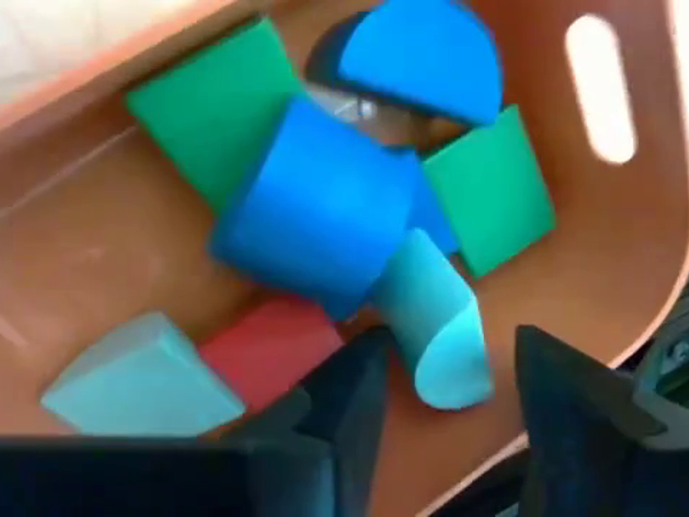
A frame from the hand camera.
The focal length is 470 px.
(1) Which edge of the image, left or right, is the gripper closer to than the green block at (210, 106) is?
Options: right | left
Solution: right
(2) A tray lid slides in from the camera's right side. Which is hidden first: the blue block at (424, 299) or the red block at (264, 352)?
Options: the blue block | the red block
Solution: the blue block
(3) To place a cup beside the blue block at (424, 299) on the side away from the green block at (210, 106), should it go left or right of the blue block at (424, 299) in the image?
Options: left | right
Solution: right
(4) Is the orange bin at (79, 221) farther from the right or left edge of the photo?
Options: right | left
Solution: right
